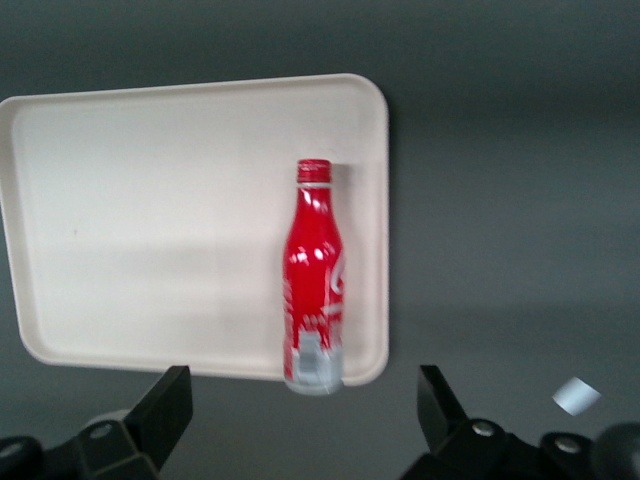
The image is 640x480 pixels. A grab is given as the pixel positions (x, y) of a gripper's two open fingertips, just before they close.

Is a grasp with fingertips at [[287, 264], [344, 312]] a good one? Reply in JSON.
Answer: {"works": false, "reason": "too_narrow"}

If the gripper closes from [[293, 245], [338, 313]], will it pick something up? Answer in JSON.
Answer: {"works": false, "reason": "too_narrow"}

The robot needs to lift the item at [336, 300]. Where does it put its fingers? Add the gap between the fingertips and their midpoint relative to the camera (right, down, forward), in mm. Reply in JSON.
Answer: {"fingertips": [[276, 273], [357, 277]], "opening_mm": 74, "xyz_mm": [-7, 31, 346]}

